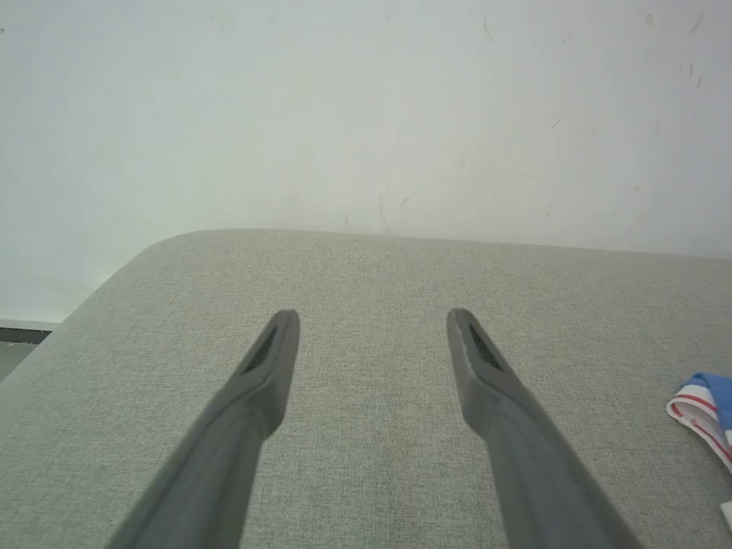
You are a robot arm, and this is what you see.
The surface at (720,357) sits 26.3 cm from the camera.
In this photo, of the surface at (346,269) and the surface at (152,461), the one closer to the camera is the surface at (152,461).
Comparing how far the surface at (696,88) and the surface at (325,326) are from the camera, the farther is the surface at (696,88).
Seen from the camera, the surface at (544,26) lies at a depth of 44.5 cm.
The depth at the surface at (82,328) is 32.8 cm.
